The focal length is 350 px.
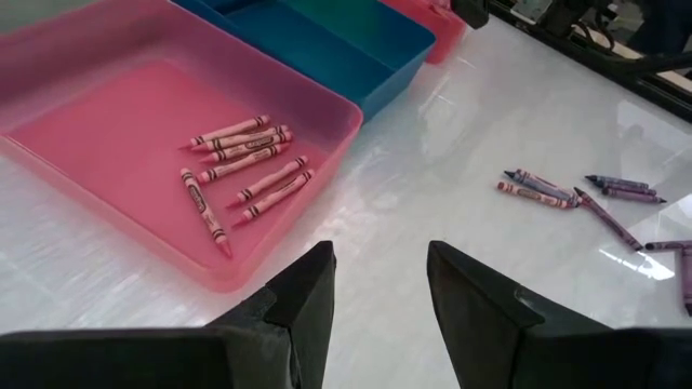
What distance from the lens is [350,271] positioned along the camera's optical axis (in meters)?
0.287

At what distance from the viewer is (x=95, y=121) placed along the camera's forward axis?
0.307 metres

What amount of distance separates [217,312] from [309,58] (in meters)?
0.328

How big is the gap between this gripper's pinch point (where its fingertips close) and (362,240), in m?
0.199

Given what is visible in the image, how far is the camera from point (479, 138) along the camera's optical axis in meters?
0.434

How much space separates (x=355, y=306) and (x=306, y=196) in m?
0.093

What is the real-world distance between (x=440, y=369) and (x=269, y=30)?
0.433 metres

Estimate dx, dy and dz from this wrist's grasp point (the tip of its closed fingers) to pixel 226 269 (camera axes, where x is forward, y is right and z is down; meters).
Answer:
(0.149, -0.101, 0.034)

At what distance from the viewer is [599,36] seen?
66.6cm

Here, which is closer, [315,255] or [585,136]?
[315,255]

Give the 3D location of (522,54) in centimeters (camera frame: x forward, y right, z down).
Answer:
(59.5, 29.7, -24.5)

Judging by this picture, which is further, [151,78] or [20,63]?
[151,78]

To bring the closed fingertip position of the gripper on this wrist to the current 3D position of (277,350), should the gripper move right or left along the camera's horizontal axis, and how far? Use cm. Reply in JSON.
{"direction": "left", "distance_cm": 2.1}

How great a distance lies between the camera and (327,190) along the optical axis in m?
0.329

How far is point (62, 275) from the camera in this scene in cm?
23.1

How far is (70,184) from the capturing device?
0.708 ft

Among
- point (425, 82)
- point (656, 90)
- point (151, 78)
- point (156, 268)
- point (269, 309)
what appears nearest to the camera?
point (269, 309)

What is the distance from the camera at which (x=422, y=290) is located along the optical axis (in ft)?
0.965

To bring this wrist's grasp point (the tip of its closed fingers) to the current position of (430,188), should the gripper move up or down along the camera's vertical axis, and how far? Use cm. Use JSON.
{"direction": "up", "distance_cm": 2.9}

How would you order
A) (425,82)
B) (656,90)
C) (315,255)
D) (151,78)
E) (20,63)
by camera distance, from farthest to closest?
(656,90), (425,82), (151,78), (20,63), (315,255)

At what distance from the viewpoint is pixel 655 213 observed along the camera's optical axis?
429 millimetres

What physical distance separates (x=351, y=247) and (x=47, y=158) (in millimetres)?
256

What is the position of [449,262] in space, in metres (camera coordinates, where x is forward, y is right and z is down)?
(0.088, 0.025, 0.016)

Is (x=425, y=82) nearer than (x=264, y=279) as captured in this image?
No

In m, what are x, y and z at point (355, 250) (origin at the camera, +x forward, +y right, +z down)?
(0.299, 0.005, 0.045)

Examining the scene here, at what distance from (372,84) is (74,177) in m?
0.326

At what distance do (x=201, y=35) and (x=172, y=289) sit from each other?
244 millimetres
